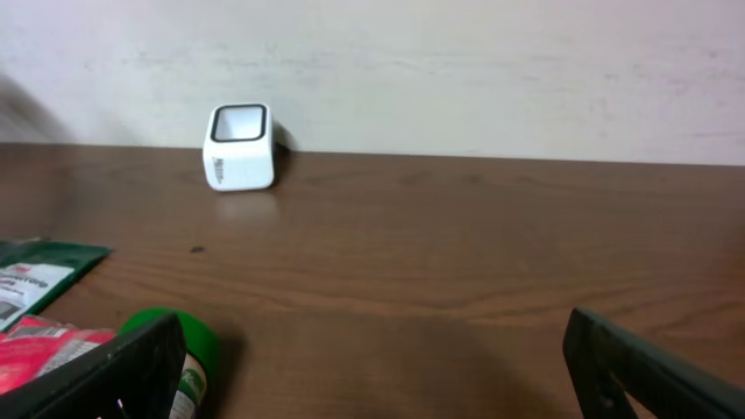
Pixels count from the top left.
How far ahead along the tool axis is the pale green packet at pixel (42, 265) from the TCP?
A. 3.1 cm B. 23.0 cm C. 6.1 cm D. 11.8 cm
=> B
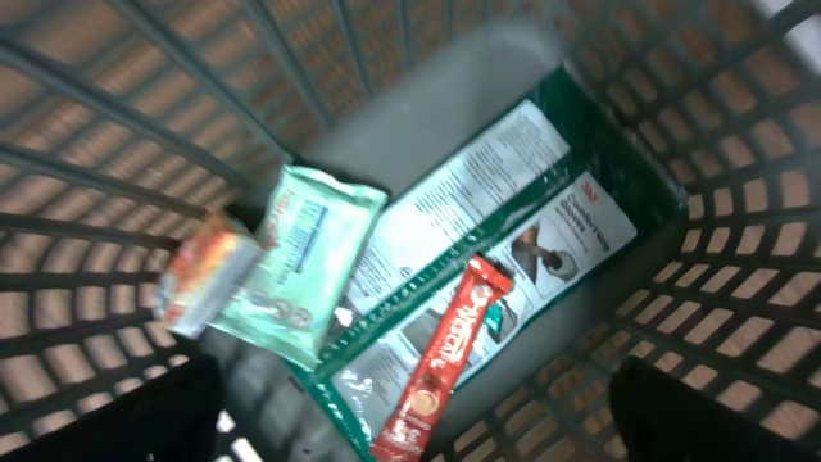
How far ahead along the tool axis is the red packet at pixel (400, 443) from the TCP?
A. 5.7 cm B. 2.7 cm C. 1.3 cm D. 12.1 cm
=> D
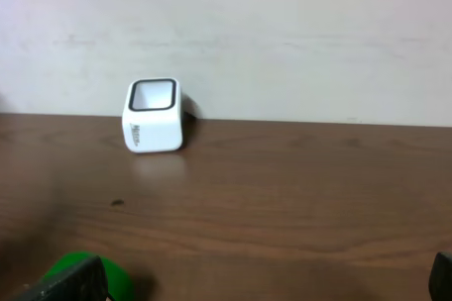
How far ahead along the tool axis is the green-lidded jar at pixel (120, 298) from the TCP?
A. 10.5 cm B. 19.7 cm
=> A
